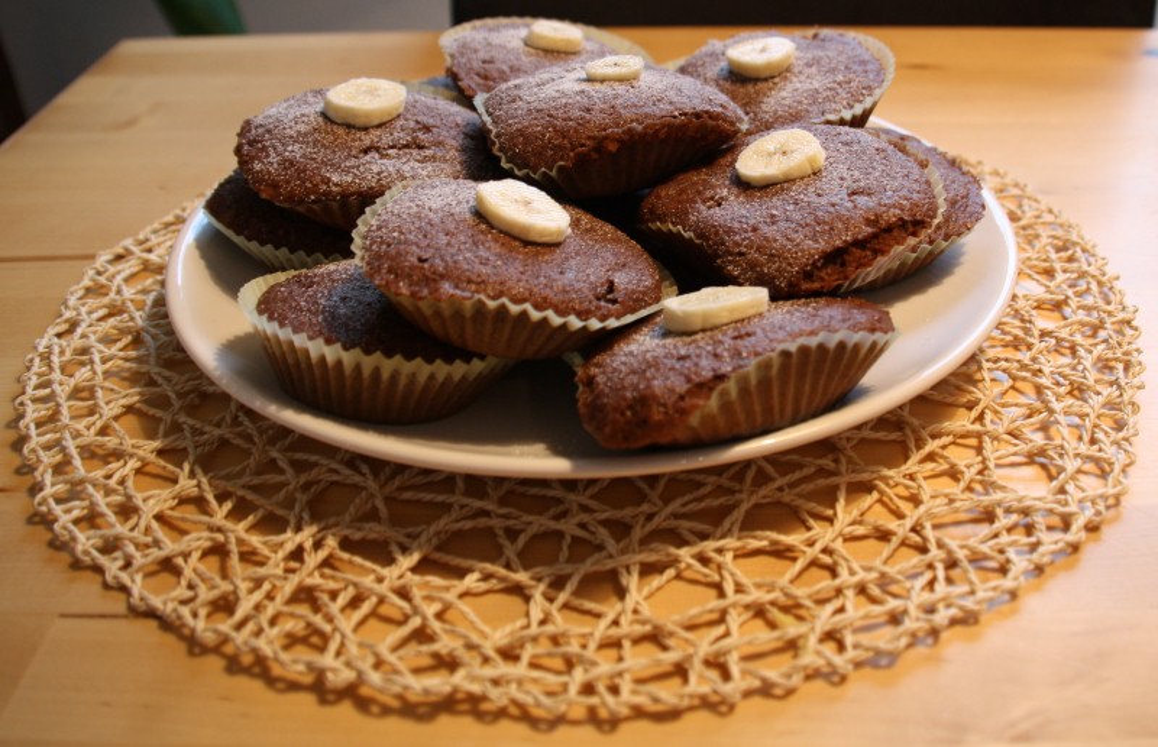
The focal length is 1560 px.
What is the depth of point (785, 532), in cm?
43.7
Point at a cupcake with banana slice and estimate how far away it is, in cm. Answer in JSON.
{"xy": [727, 366], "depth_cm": 41.9}
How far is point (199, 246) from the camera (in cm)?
53.6
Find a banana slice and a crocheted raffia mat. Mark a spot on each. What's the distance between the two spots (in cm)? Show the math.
Banana slice: pixel (712, 307), depth ≈ 43.7 cm
Crocheted raffia mat: pixel (582, 549), depth ≈ 43.3 cm
Gap in the image plane ≈ 7.6 cm
Depth gap = 43.7 - 43.3 = 0.4 cm
Distance = √(gap in the image plane² + depth gap²) = √(7.6² + 0.4²) = 7.6 cm
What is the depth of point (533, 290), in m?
0.45
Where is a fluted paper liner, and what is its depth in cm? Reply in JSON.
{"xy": [497, 314], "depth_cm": 44.3}
